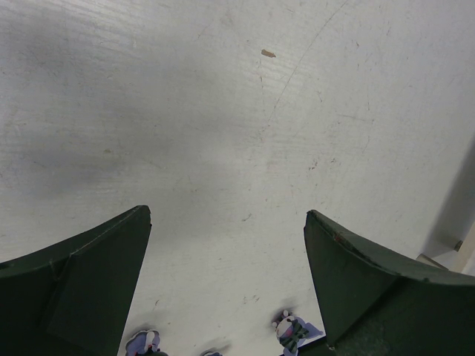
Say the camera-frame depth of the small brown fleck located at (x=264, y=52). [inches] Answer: 8 inches.
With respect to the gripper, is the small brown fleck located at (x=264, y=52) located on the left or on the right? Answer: Right.
